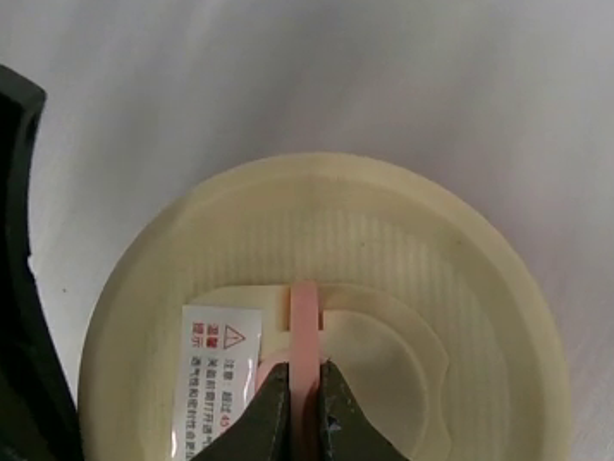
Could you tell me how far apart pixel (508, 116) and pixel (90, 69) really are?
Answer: 0.151m.
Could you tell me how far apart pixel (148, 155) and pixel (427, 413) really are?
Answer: 0.141m.
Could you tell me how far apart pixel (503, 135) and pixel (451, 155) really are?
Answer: 0.017m.
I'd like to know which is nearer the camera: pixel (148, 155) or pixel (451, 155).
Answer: Pixel (451, 155).
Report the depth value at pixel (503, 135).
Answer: 0.207m.
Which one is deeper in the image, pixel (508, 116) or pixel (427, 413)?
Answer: Pixel (508, 116).
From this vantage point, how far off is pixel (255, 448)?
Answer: 0.094m.
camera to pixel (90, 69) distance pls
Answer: 0.254m.
